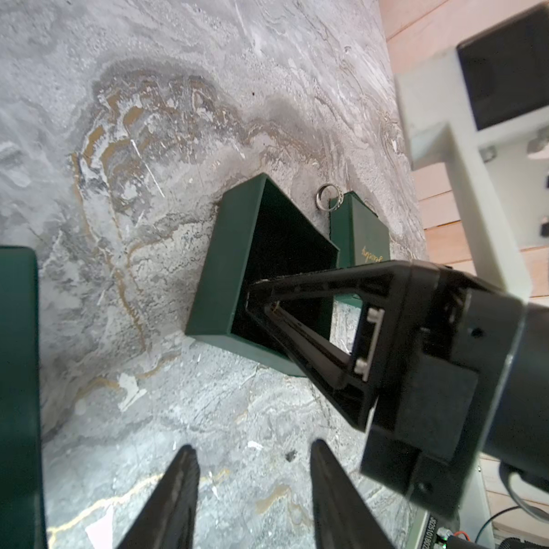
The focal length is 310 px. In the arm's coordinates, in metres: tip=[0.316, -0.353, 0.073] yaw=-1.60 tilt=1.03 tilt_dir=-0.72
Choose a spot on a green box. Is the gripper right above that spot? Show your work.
Green box: at (358, 231)
Where the gripper would land: (158, 429)
Offset right in the image ≈ 0.159 m
Offset up in the image ≈ 0.127 m
Image right, in the arm's axes = (cos(yaw), sin(yaw)) = (cos(-1.60), sin(-1.60)) = (-0.029, -1.000)
Image up, in the arm's axes = (-sin(yaw), cos(yaw)) = (1.000, -0.029)
Move = offset right · image right + offset up · image up = 0.159 · (-0.029, -1.000) + 0.127 · (1.000, -0.029) = (0.122, -0.163) m
Target = tip + move = (0.316, -0.353) + (0.122, -0.163) = (0.438, -0.516) m
Distance to move = √(0.122² + (-0.163)²) = 0.204 m
Lined up (within 0.02 m)? 0.204 ≥ 0.02, so no
